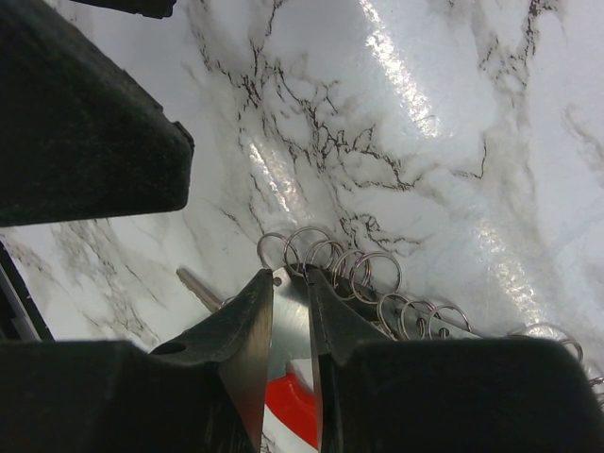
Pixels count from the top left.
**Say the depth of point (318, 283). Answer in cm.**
12 cm

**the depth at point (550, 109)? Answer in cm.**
14 cm

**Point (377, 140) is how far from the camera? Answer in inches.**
6 in

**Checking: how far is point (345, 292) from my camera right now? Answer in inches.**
7 in

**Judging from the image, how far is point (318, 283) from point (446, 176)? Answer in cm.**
7 cm

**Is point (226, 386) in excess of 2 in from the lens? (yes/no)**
yes

